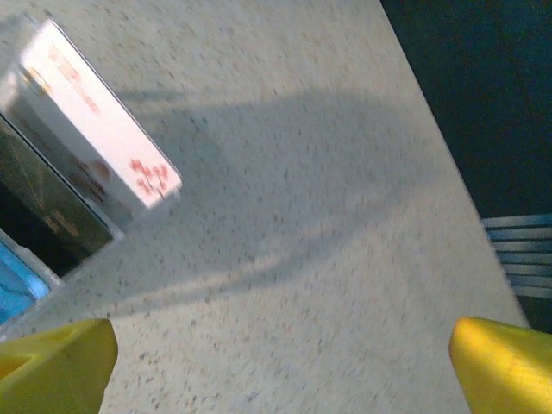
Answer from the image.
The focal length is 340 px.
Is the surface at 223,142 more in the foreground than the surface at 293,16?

Yes.

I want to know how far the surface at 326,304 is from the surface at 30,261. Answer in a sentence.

That's roughly 8.5 inches.

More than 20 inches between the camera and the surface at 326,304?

No.

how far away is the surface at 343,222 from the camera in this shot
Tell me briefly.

Somewhere near 12.2 inches.

